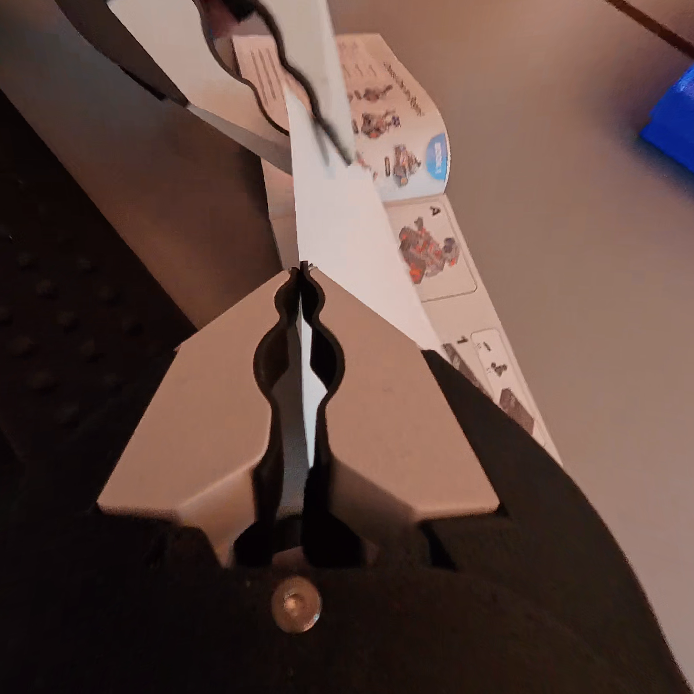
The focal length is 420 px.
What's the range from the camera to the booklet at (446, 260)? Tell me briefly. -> The booklet at (446, 260) sits 0.282 m from the camera.
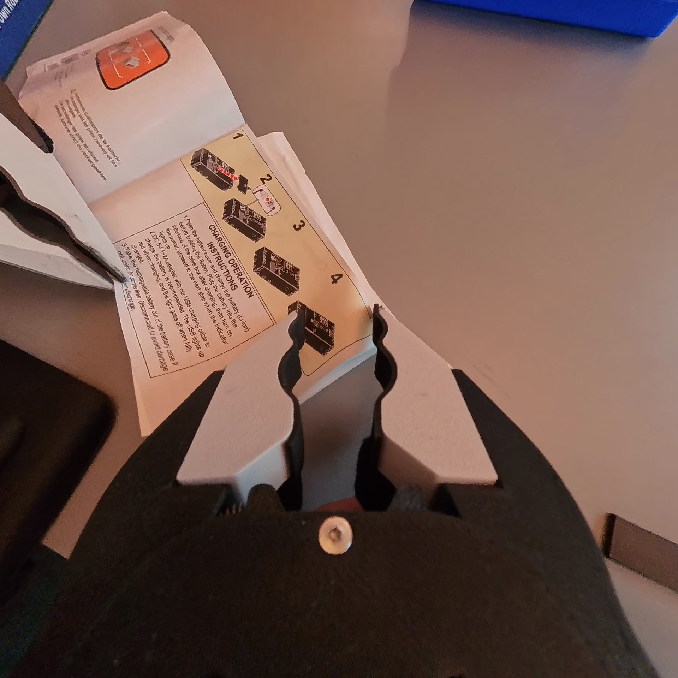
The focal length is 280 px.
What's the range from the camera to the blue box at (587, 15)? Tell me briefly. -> The blue box at (587, 15) sits 0.206 m from the camera.
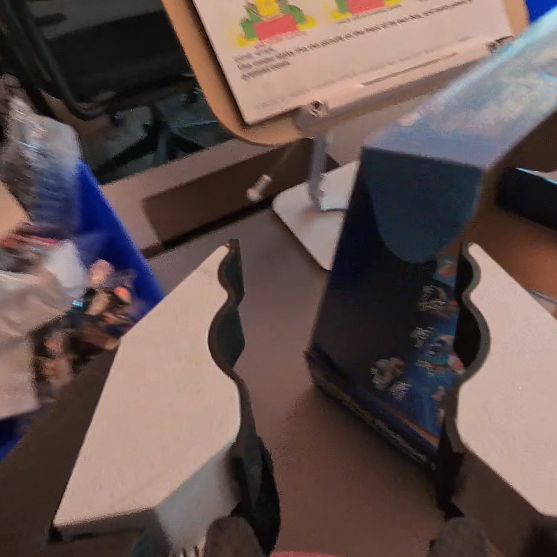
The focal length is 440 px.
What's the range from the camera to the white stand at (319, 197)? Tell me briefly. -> The white stand at (319, 197) sits 0.535 m from the camera.
